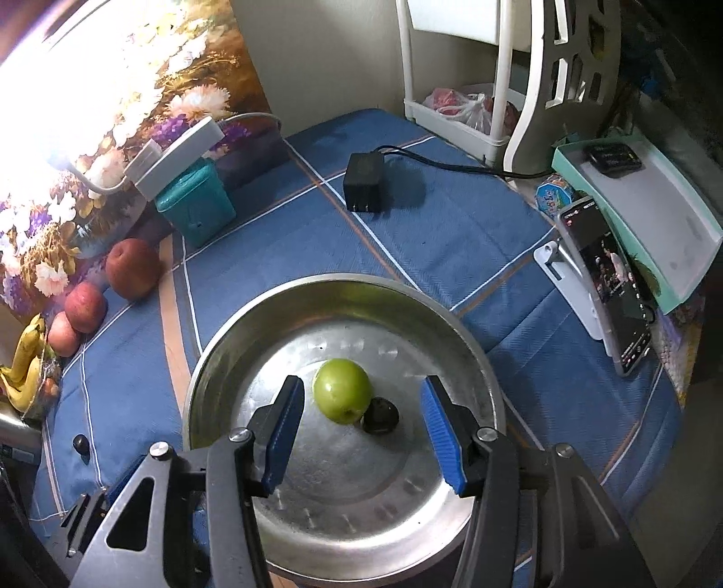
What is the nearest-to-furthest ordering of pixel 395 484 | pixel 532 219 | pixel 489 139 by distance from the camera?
pixel 395 484
pixel 532 219
pixel 489 139

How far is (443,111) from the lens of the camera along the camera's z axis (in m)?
0.356

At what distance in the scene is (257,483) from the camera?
6.0 cm

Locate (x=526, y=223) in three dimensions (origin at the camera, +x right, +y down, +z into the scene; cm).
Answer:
(18.5, -9.8, 25.8)

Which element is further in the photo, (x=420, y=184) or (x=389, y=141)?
(x=389, y=141)

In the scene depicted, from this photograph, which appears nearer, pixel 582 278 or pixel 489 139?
pixel 582 278

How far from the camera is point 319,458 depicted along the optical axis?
0.610ft

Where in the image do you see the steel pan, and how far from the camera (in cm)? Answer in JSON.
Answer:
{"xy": [316, 507], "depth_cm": 16.8}

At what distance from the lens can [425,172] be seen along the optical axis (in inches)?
12.12

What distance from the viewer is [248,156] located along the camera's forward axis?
0.320 meters

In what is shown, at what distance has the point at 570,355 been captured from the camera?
0.624 feet

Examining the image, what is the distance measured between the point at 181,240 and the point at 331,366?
0.971 ft

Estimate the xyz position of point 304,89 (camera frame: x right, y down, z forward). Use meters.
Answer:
(-0.093, -0.366, 0.344)

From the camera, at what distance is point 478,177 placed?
0.296 m

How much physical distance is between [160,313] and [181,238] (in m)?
0.119

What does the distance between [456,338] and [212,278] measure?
0.252m

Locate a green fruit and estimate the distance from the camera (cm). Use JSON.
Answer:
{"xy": [342, 397], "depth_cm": 16.7}

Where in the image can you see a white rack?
[502,74]

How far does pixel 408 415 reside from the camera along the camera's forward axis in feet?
0.632

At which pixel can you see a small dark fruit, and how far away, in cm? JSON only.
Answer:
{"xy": [381, 415], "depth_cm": 17.7}

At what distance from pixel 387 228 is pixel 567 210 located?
17.9 centimetres
